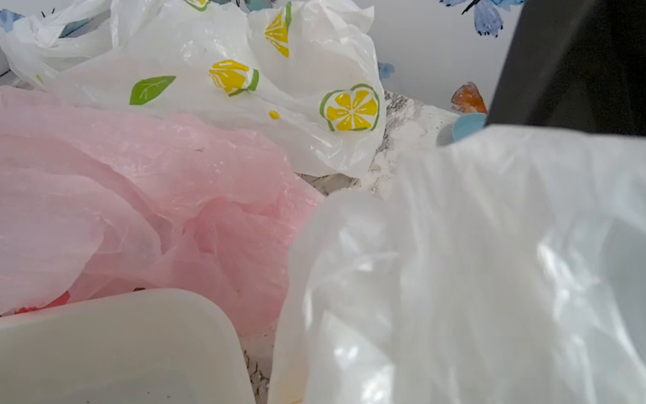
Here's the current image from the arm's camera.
Which one is closer up, the spot at pixel (88, 279) or the spot at pixel (461, 27)? Return JSON.
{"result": "spot at pixel (88, 279)"}
How far into the scene is the spot at pixel (195, 361), counting from the camera? Give it in m. Return JSON.
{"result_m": 0.312}
Find the distance between the spot at pixel (477, 20) and the camera. Give it in m. Return JSON.
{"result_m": 0.610}
